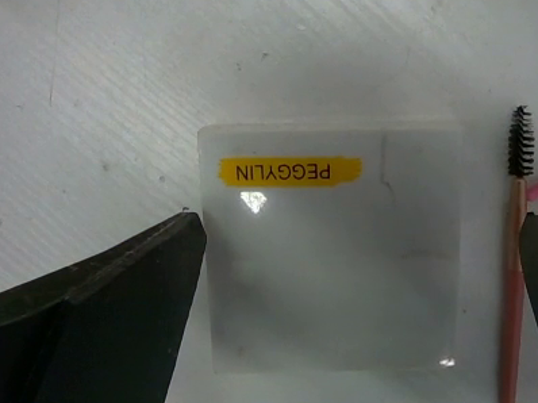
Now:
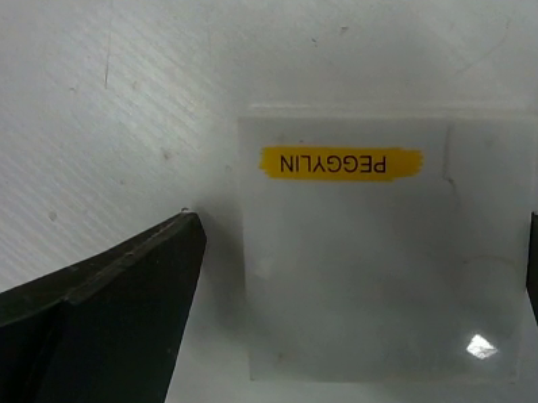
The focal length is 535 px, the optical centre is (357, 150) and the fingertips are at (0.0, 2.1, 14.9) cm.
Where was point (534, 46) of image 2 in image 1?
[432, 71]
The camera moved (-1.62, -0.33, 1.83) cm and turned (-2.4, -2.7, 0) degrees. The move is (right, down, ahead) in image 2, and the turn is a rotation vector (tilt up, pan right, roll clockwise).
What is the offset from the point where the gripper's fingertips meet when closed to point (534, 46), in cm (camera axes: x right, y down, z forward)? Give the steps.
In image 1: (432, 71)
Lens distortion: small
Corrected for the turn = (432, 71) rotated by (2.4, 2.7, 0) degrees = (459, 47)
Disparity in x = 459 - 534 = -75 px
Pixels from centre = 459 - 357 = 102 px
Depth = (focal length * move right - pixels from centre * move ahead) / disparity = (535 * (-1.62) - 102 * 1.83) / (-75) = (-866.7 - 186.66) / (-75) = -1053.36 / (-75) = 14.0 cm
Right of the camera = (x - centre x) * depth / focal length = (534 - 357) * 14.0 / 535 = 4.6 cm
Down from the camera = (y - centre y) * depth / focal length = (46 - 150) * 14.0 / 535 = -2.7 cm
Offset = (right, down, depth) - fingertips = (4.6, -2.7, 14.0) - (0.0, 2.1, 14.9) = (4.6, -4.8, -0.9) cm
If I closed now, would that point be between the fingertips? no
